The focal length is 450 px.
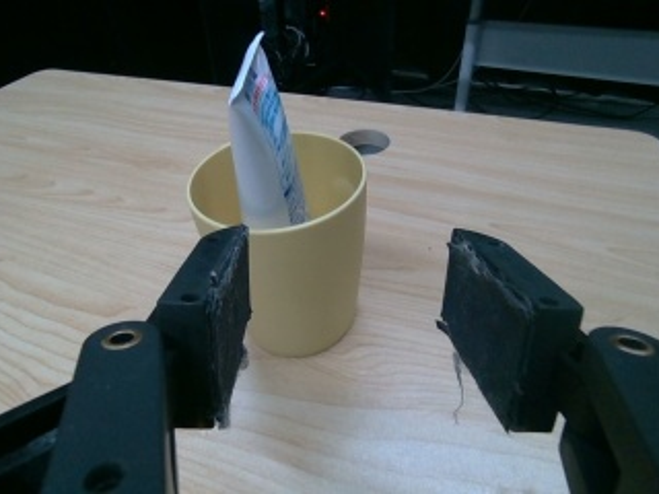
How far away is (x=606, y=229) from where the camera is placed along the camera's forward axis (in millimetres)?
316

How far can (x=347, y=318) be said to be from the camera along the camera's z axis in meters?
0.252

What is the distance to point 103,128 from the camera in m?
0.491

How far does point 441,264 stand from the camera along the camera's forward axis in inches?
11.85

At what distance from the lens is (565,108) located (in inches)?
68.39

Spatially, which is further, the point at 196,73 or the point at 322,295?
the point at 196,73

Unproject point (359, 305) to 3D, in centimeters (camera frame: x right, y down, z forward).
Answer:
(1.8, 3.6, 27.9)

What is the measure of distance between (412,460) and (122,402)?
0.187 meters

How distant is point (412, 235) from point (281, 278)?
0.490 feet

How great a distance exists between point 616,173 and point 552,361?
357mm

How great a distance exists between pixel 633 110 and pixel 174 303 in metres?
2.047

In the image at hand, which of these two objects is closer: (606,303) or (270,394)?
(270,394)

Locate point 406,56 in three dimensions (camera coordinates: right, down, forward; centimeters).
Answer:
(33.6, -83.1, 196.1)

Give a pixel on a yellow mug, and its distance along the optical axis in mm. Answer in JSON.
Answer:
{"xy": [299, 278], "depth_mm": 203}

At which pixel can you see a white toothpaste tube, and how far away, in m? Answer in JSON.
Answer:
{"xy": [262, 132], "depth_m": 0.161}

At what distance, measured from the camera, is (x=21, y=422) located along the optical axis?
61mm

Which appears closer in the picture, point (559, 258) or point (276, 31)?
point (559, 258)

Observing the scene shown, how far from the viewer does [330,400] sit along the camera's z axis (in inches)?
9.19

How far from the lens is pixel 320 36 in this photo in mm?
1821
